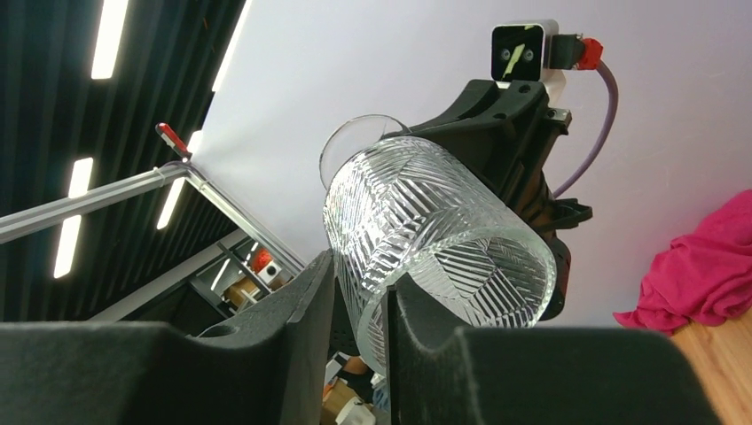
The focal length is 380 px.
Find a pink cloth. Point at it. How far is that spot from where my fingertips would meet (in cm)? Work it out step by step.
Where the fingertips would meet: pixel (357, 260), depth ≈ 14.9 cm
Pink cloth: pixel (695, 287), depth ≈ 53.7 cm
Forward = object depth − fingertip depth = 53.7 − 14.9 = 38.8 cm
Right of the fingertips ≈ 46.6 cm
Down from the fingertips ≈ 9.0 cm
Straight-line distance = √(forward² + right² + down²) = √(38.8² + 46.6² + 9.0²) = 61.3 cm
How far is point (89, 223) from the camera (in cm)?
279.1
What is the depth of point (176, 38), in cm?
216.8
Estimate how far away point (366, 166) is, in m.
0.15
